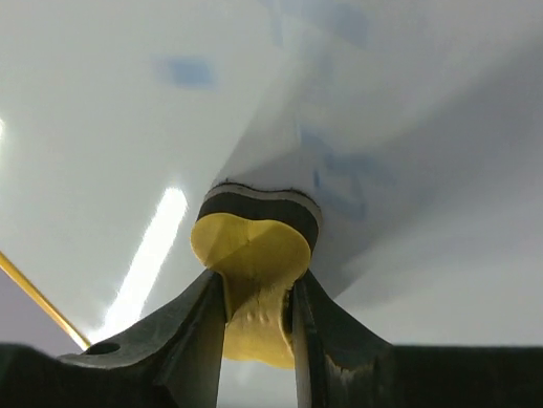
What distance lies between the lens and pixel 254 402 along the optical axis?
0.25m

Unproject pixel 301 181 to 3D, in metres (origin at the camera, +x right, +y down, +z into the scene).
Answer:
(0.010, -0.007, 0.136)

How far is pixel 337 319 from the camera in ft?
0.30

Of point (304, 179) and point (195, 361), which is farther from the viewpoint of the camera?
point (304, 179)

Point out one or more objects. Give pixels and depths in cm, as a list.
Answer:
- yellow eraser (252,267): 12.2 cm

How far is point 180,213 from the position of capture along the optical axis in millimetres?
157

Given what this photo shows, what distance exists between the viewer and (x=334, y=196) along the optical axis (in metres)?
0.14

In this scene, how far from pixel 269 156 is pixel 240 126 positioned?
13 millimetres

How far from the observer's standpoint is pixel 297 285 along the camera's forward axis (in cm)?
11.7

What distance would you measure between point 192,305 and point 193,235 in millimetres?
28

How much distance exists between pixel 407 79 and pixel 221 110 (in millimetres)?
54

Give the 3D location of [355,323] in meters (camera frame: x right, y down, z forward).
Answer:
(0.018, 0.026, 0.087)

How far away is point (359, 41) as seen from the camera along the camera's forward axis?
103 millimetres

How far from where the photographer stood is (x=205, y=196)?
0.443ft

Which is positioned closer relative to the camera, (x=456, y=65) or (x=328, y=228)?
(x=456, y=65)

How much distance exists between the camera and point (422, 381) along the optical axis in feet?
0.10

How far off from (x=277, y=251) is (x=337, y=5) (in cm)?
6.5

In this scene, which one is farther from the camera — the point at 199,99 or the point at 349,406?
the point at 199,99
